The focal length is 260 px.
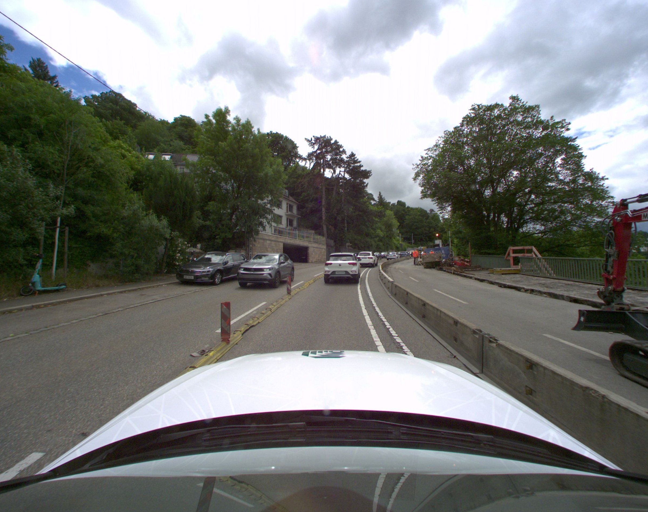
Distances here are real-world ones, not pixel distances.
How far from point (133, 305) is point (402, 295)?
7520 millimetres

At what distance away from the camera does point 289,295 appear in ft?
29.6

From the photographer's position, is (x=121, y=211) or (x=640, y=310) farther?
(x=121, y=211)

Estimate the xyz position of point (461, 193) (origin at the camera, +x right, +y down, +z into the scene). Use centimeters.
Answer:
(1268, -573, 2418)

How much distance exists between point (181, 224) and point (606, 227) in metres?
15.8

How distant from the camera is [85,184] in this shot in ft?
32.1

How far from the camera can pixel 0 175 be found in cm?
574

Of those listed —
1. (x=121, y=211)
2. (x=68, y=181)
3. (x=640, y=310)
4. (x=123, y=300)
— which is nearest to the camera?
(x=640, y=310)

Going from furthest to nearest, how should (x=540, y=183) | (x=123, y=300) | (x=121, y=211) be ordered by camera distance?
1. (x=540, y=183)
2. (x=121, y=211)
3. (x=123, y=300)

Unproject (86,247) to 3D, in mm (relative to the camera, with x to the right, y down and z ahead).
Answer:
(-9518, -333, 10258)

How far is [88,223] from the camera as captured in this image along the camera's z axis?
9836mm

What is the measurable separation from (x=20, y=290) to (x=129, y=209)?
17.8 ft

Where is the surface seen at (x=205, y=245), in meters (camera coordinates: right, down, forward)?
(-9.90, -0.85, 21.50)

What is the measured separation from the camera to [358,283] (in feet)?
42.7

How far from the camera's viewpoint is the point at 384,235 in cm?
7291

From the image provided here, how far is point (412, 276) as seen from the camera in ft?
54.9

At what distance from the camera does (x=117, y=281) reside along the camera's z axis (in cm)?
1050

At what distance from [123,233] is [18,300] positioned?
4.44 meters

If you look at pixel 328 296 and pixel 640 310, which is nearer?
pixel 640 310

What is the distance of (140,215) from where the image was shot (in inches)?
412

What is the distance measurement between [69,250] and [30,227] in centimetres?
249

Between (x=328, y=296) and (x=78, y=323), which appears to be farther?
(x=328, y=296)

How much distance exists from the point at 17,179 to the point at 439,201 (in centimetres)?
2980
